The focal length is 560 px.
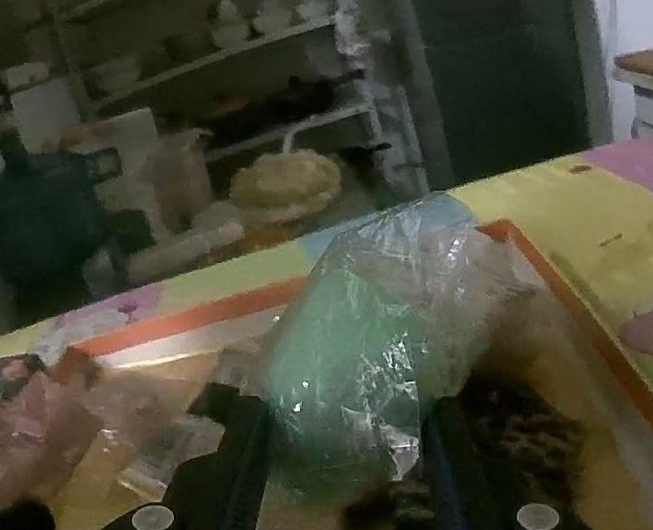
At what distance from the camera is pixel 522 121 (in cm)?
193.2

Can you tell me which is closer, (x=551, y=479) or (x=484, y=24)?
(x=551, y=479)

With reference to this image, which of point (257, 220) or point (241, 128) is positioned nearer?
point (257, 220)

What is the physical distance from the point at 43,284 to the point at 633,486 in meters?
1.105

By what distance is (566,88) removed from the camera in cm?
192.5

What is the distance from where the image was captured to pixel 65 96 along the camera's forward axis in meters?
1.714

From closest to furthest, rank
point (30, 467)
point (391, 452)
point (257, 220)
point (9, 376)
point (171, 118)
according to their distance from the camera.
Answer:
point (391, 452) → point (30, 467) → point (9, 376) → point (257, 220) → point (171, 118)

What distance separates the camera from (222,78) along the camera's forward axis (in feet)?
6.885

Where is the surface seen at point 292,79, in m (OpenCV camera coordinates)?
(-0.137, -0.719, 2.070)

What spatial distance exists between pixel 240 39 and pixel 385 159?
0.729 meters

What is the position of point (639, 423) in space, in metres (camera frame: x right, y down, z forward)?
(0.120, 0.062, 0.184)

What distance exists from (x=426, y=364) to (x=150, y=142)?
1378 mm

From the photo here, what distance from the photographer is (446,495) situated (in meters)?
0.086

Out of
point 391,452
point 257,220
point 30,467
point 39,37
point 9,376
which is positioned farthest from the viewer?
point 39,37

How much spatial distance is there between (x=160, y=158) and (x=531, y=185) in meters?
1.173

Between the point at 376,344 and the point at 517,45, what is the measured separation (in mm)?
1999

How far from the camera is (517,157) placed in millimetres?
1989

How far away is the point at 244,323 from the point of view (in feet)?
1.125

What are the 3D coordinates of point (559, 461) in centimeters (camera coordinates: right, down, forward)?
(8.2, 6.9, 17.5)

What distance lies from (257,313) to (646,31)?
1870 millimetres

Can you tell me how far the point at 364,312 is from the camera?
0.359 feet

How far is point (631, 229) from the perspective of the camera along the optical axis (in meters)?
0.328

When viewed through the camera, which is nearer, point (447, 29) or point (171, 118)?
point (447, 29)
